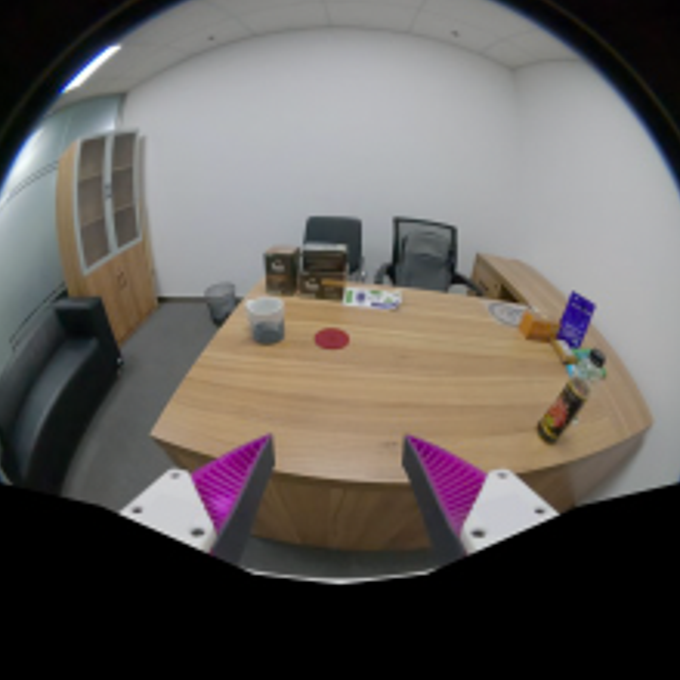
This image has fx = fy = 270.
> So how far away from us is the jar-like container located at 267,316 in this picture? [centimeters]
Roughly 62.6 centimeters
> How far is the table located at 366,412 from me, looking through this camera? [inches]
Roughly 20.1 inches
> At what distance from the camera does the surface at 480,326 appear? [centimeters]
Roughly 79.9 centimeters
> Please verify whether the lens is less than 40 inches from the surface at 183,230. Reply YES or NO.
NO
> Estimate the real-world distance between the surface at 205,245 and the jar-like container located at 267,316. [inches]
Roughly 73.3 inches
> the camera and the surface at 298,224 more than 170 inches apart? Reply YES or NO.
NO
